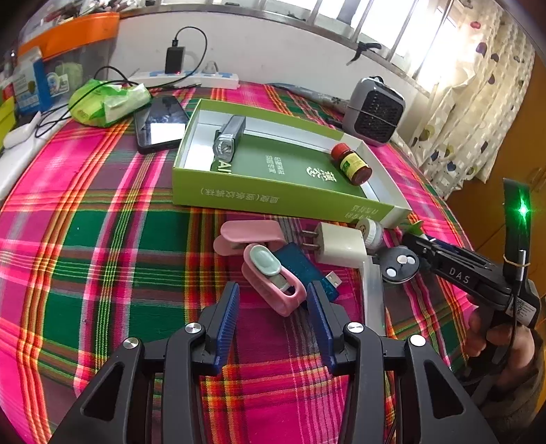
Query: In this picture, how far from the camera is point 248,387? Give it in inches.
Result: 3.7 in.
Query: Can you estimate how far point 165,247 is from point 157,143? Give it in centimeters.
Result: 13.0 cm.
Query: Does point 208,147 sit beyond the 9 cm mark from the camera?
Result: Yes.
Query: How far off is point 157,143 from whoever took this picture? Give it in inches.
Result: 7.8 in.
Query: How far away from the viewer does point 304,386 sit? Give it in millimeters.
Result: 101 mm.
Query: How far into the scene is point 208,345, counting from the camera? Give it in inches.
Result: 2.7 in.
